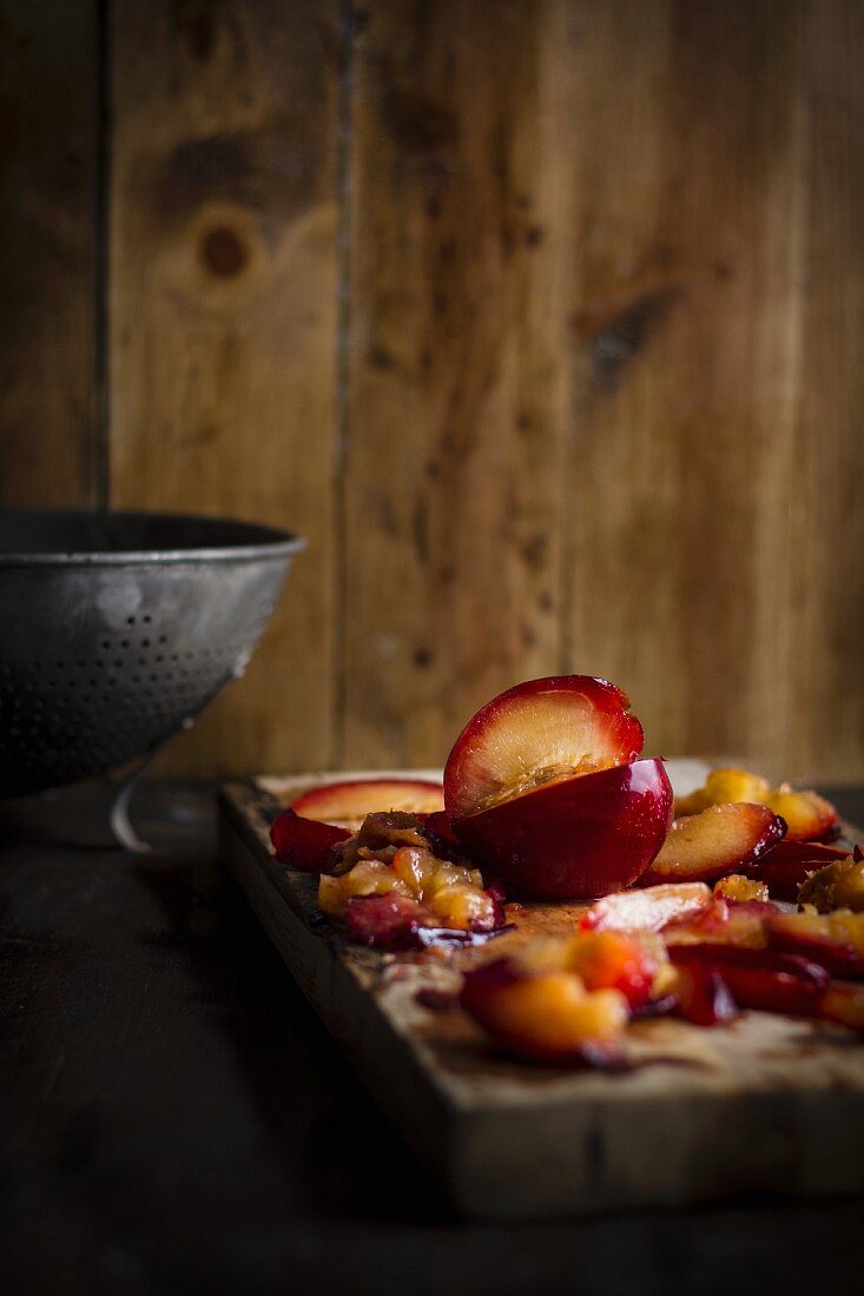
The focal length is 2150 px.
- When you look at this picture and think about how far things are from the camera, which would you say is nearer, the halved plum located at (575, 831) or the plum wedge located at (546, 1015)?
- the plum wedge
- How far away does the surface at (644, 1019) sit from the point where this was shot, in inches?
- 18.7 in
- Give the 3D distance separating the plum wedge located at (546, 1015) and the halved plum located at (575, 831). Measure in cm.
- 9.6 cm
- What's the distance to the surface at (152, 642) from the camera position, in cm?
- 62.7 cm
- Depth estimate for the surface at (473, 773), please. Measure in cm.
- 56.3 cm
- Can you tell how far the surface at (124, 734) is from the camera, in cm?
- 64.7 cm
